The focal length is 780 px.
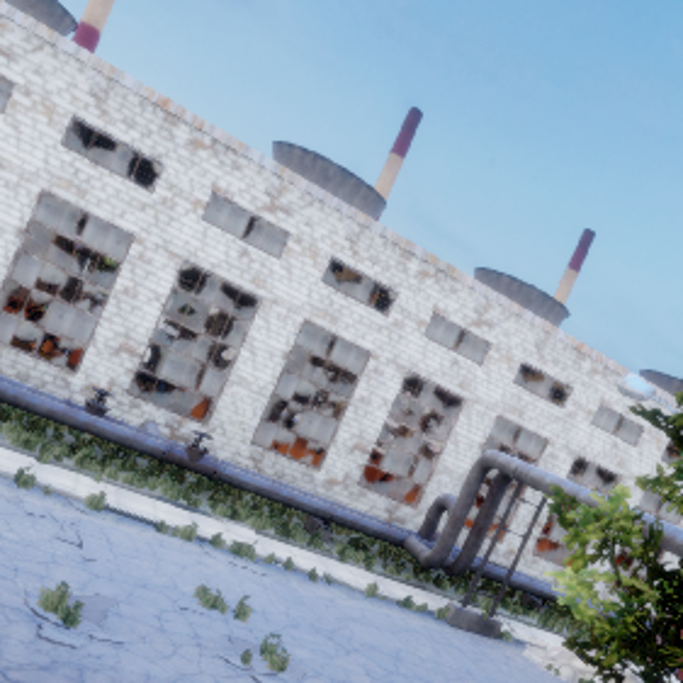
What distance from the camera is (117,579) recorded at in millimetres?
15381

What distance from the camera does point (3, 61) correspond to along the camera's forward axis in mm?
28530

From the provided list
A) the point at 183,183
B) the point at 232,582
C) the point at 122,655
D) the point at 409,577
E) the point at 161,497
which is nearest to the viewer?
the point at 122,655

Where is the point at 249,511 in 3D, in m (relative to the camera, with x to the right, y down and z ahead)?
(-2.81, 5.53, 25.12)

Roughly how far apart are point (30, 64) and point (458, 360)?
55.5ft

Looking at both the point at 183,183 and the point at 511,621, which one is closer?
the point at 511,621

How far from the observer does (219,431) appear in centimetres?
3033

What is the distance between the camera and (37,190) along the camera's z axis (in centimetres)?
2881

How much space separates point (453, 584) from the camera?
27.9 meters

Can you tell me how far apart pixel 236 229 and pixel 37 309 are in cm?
1228

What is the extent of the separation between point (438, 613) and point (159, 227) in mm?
16306

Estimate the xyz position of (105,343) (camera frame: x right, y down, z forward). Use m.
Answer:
(-7.70, 0.49, 29.37)

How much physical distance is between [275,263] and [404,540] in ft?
36.5

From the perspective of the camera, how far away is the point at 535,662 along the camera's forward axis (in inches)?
832

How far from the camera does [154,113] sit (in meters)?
29.5

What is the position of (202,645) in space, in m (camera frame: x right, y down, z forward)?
(-2.38, 5.32, 13.47)

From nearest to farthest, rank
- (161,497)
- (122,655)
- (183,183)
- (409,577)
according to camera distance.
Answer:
(122,655), (161,497), (409,577), (183,183)

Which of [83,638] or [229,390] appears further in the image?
[229,390]

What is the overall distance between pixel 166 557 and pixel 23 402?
873cm

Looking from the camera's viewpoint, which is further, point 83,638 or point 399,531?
point 399,531

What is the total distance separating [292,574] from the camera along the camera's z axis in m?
20.8

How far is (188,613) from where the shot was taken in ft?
48.8

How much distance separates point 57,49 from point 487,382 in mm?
18191
